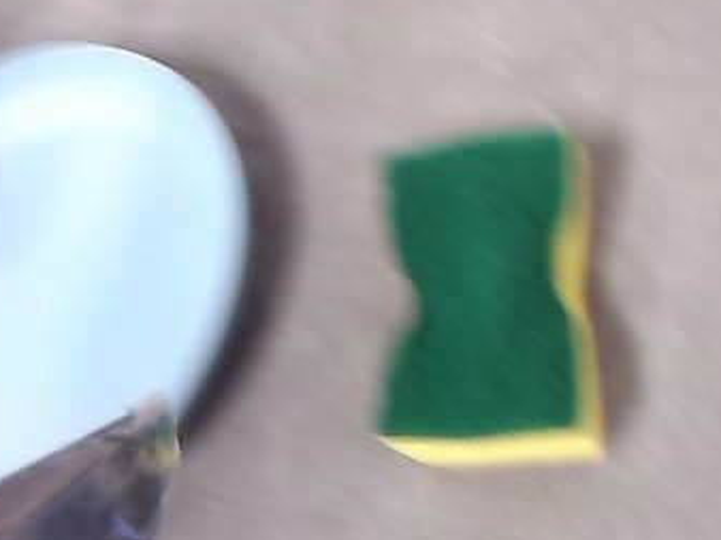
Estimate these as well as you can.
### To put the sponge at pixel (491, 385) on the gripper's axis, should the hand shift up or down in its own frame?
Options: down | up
down

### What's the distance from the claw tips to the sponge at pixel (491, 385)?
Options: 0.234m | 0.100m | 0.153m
0.153m

